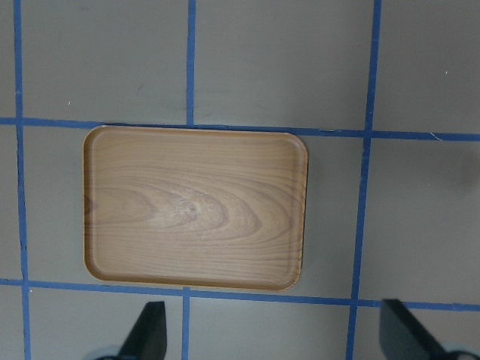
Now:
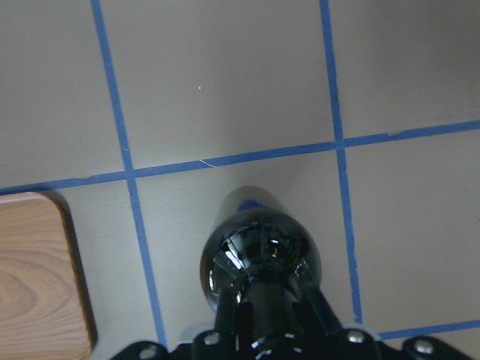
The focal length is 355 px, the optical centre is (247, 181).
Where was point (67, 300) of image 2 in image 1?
[285, 231]
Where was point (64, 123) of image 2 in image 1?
[324, 81]
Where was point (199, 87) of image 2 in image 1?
[446, 72]
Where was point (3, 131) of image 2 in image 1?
[271, 78]
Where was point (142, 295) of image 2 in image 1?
[350, 238]
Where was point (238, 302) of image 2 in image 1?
out of view
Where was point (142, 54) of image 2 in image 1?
[405, 36]
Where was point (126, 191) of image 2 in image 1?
[360, 147]
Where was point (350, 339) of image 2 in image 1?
on the gripper
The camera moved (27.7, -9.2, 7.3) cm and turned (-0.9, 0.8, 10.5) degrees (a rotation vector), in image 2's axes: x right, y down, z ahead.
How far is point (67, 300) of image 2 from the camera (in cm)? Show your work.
Match in image 1: (285, 231)
Lens distortion: small
With the camera's turn undone = (285, 231) rotated by (0.9, -0.8, -10.5) degrees = (288, 218)
Parallax in x = 288 - 67 = 221 px
Pixels from centre = 288 - 247 = 41 px
Depth = (focal length × move right - pixels from centre × move ahead) / parallax = (355 × 27.7 - 41 × 7.3) / 221 = (9833.5 - 299.3) / 221 = 9534.2 / 221 = 43.1 cm
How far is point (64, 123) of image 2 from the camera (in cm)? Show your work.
Match in image 1: (324, 81)
Lens distortion: small
With the camera's turn undone = (324, 81) rotated by (0.9, -0.8, -10.5) degrees = (299, 63)
Parallax in x = 299 - 64 = 235 px
Pixels from centre = 299 - 247 = 52 px
Depth = (focal length × move right - pixels from centre × move ahead) / parallax = (355 × 27.7 - 52 × 7.3) / 235 = (9833.5 - 379.6) / 235 = 9453.9 / 235 = 40.2 cm
